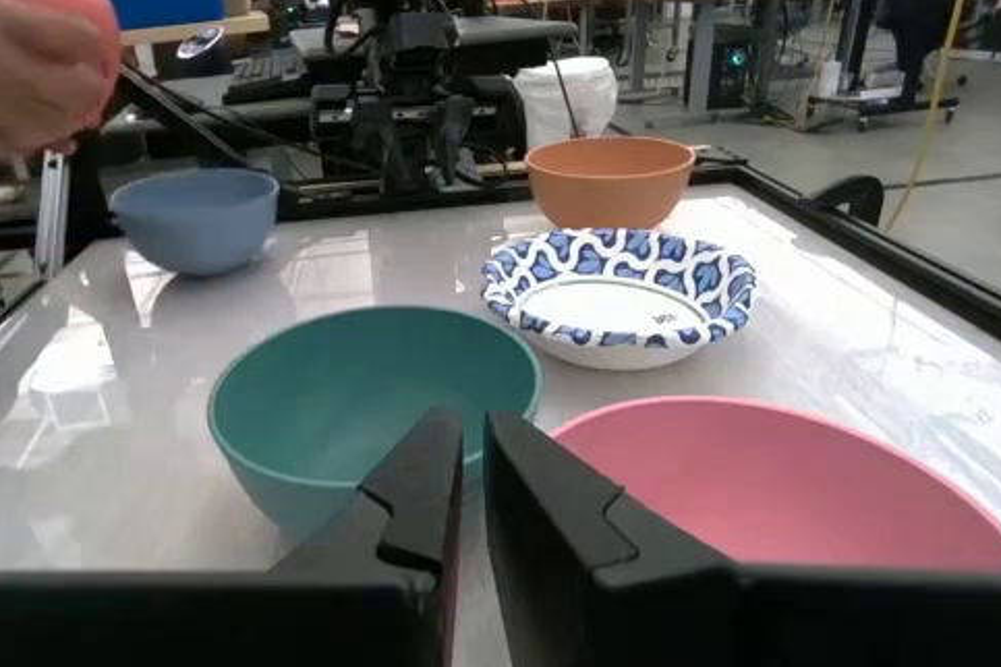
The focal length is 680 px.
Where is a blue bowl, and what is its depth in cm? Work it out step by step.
Pixel: (195, 222)
Edge pixels: (119, 221), (274, 221)
Apparent size = 274 - 119 = 155 px
True size: about 14.4 cm
Distance from the camera = focal length * true size / apparent size = 680 * 14.4 / 155 = 63.2 cm
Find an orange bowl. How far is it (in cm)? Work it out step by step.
Pixel: (606, 181)
Edge pixels: (531, 182), (687, 182)
Apparent size = 687 - 531 = 156 px
True size: about 13.4 cm
Distance from the camera = focal length * true size / apparent size = 680 * 13.4 / 156 = 58.4 cm
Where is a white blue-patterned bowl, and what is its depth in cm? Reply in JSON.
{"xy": [618, 297], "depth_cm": 49.9}
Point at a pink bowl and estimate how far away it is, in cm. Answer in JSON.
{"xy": [790, 491], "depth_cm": 28.5}
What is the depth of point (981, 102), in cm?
495.2
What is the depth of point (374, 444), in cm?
36.9
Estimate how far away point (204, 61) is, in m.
1.681
